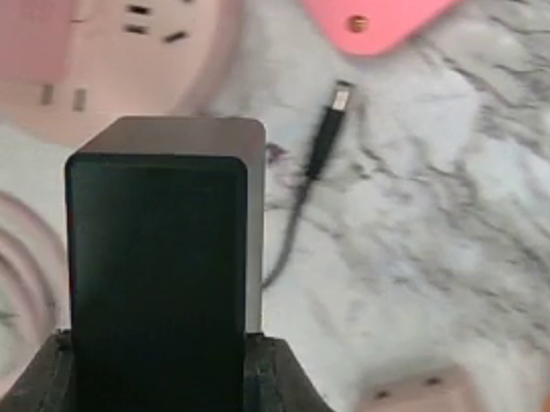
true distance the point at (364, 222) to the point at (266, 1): 0.086 m
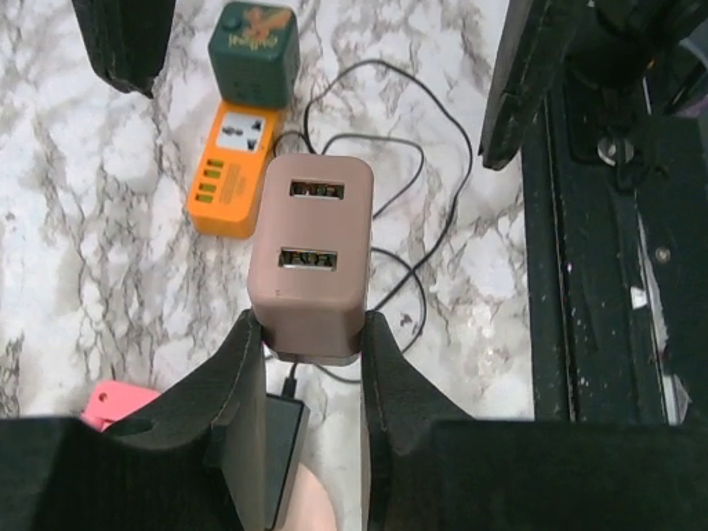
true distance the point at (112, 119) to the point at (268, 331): 0.419 m
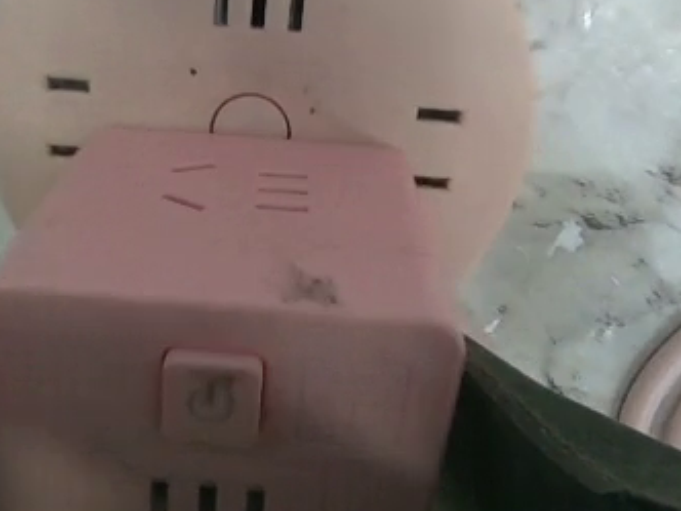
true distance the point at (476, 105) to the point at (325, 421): 0.068 m
